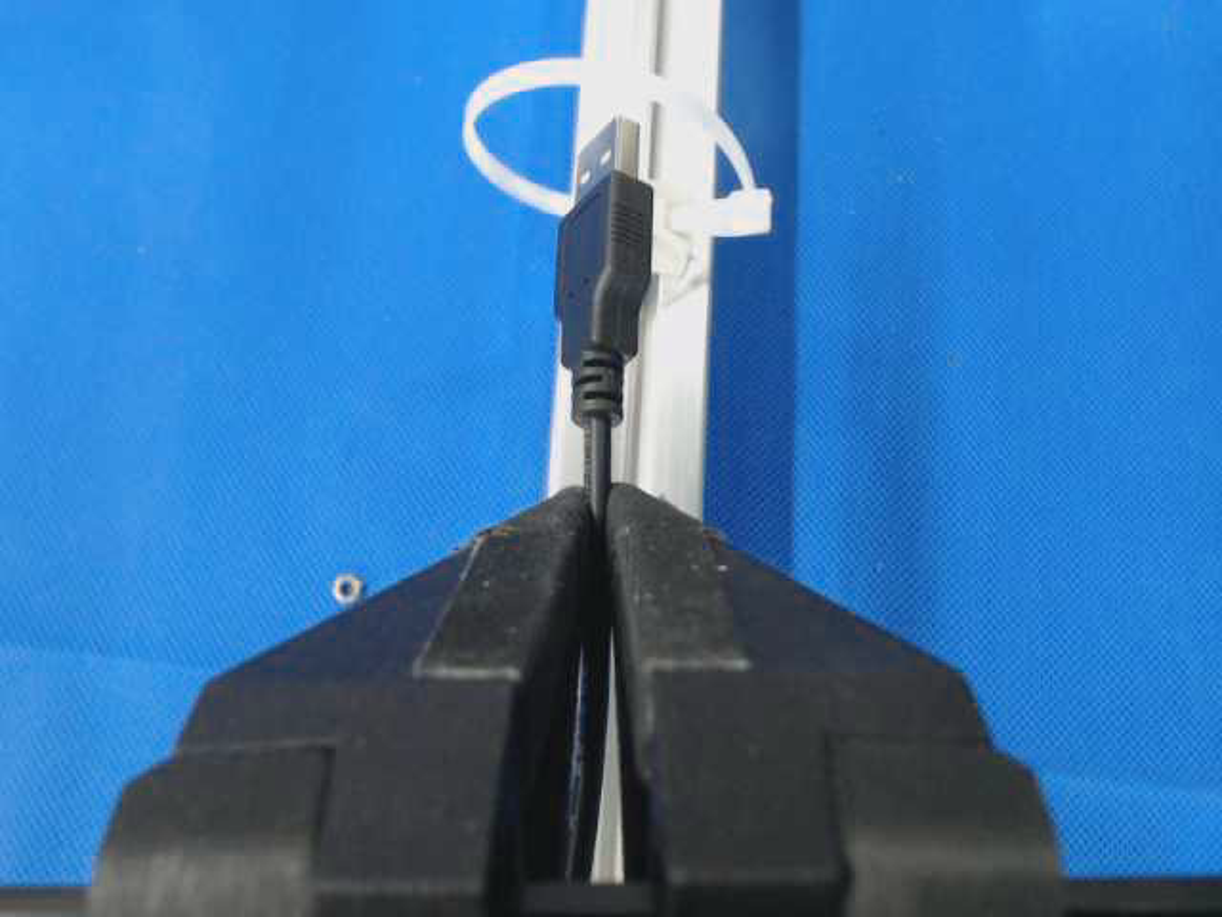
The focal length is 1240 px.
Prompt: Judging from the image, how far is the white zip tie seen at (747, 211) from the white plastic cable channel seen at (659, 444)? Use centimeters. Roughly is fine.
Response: Approximately 5 centimetres

